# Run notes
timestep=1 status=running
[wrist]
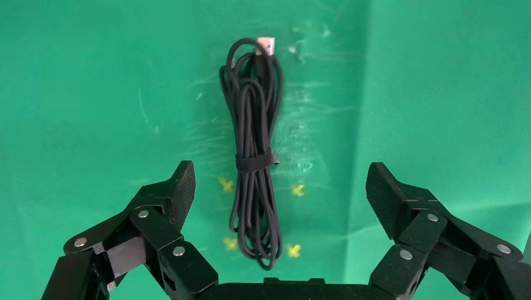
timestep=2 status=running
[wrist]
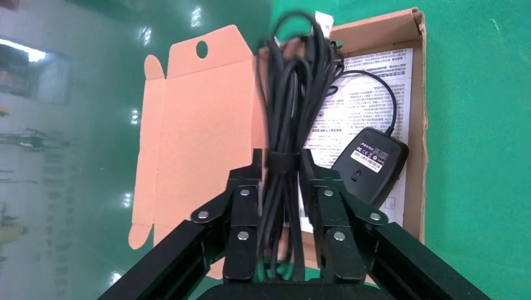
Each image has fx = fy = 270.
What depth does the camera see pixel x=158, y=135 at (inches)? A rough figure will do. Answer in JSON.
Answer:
{"value_in": 17}
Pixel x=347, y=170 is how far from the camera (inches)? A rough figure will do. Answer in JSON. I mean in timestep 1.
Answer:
{"value_in": 9}
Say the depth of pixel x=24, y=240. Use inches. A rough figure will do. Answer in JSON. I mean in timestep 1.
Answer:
{"value_in": 11}
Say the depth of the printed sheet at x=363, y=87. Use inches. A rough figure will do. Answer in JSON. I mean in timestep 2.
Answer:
{"value_in": 11}
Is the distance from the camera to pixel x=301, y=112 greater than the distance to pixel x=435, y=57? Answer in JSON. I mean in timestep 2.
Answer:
{"value": false}
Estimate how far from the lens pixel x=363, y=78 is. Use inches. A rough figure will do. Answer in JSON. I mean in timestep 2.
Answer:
{"value_in": 11}
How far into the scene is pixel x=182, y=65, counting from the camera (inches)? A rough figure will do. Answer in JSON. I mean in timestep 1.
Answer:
{"value_in": 9}
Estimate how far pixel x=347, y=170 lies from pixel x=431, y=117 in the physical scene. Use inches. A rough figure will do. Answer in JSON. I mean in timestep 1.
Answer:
{"value_in": 3}
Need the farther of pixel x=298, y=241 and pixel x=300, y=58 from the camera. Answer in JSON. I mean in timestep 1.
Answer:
{"value": "pixel x=298, y=241"}
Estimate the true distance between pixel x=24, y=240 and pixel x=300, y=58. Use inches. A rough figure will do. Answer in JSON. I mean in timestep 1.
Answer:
{"value_in": 13}
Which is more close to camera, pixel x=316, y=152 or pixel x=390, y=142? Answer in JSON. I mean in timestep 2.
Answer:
{"value": "pixel x=390, y=142"}
